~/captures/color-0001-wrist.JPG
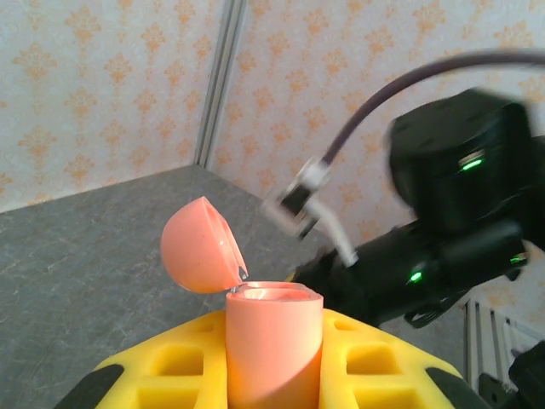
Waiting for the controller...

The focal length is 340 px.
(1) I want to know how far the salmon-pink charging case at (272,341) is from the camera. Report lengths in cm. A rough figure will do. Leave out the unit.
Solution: 6
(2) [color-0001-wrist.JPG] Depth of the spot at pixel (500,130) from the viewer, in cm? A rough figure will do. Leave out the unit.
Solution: 17
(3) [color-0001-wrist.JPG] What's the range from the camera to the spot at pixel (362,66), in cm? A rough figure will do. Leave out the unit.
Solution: 68
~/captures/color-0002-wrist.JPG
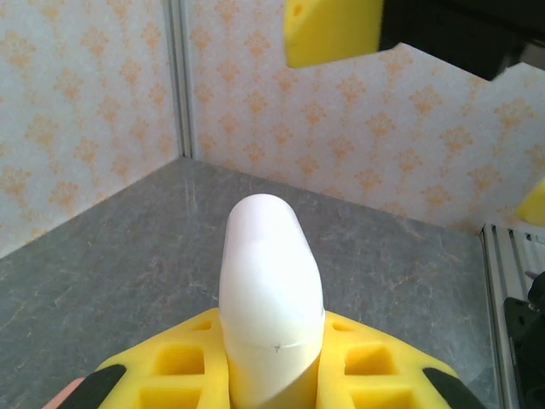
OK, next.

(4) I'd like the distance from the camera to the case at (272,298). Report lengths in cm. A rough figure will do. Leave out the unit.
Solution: 6
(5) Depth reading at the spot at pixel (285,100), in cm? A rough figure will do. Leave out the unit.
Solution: 74
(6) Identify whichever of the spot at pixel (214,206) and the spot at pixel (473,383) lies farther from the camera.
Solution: spot at pixel (214,206)
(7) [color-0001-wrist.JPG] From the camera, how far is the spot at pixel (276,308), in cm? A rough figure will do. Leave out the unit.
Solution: 6
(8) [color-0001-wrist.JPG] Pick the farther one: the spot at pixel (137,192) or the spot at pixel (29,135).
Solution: spot at pixel (137,192)
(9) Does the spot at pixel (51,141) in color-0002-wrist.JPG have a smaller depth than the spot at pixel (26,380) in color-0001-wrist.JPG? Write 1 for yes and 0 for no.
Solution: 0
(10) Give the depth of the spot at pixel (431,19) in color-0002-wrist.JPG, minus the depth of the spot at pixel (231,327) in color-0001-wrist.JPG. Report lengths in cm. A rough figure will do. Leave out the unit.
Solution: 9
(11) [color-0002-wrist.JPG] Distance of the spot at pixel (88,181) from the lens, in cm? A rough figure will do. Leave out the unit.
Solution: 67
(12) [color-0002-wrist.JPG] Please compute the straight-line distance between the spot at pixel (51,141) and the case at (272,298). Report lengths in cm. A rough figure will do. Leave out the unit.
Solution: 66
